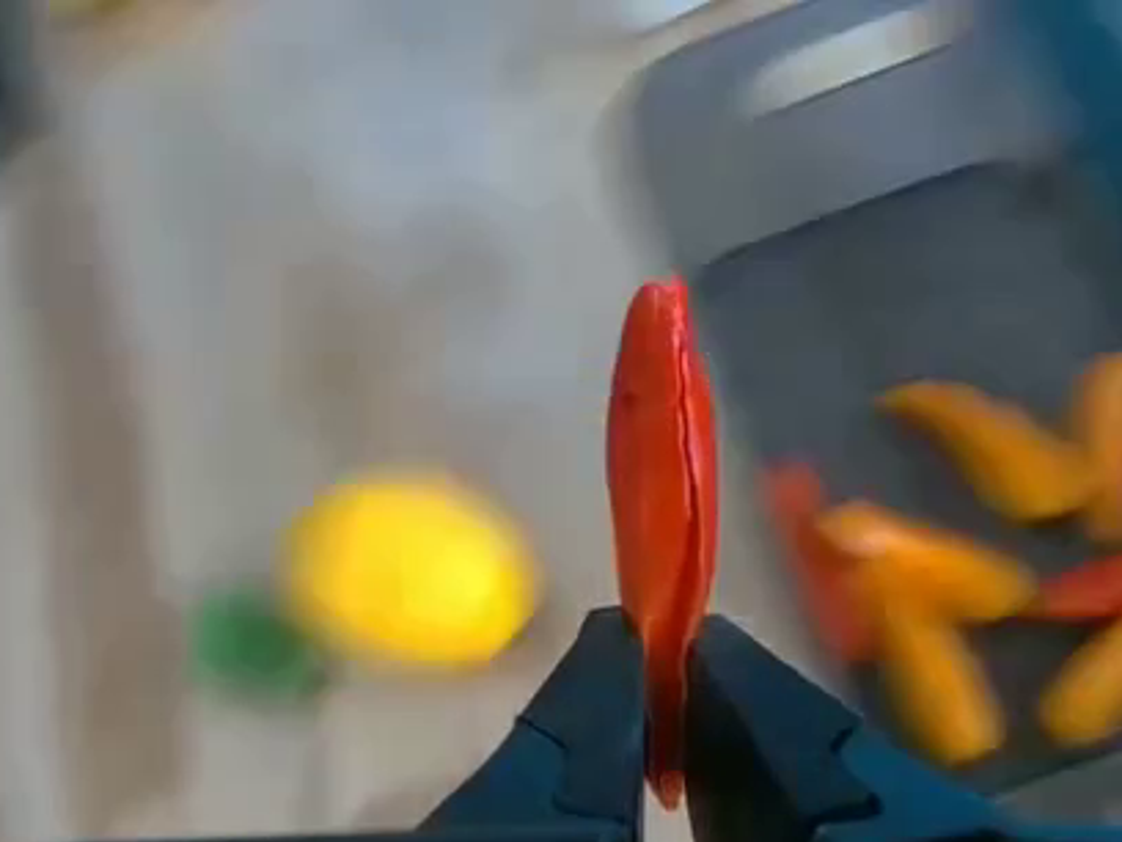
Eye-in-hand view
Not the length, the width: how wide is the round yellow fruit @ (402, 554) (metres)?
0.048 metres
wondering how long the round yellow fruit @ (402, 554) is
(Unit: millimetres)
69 millimetres
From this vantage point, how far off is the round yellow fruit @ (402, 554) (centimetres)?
22.1 centimetres
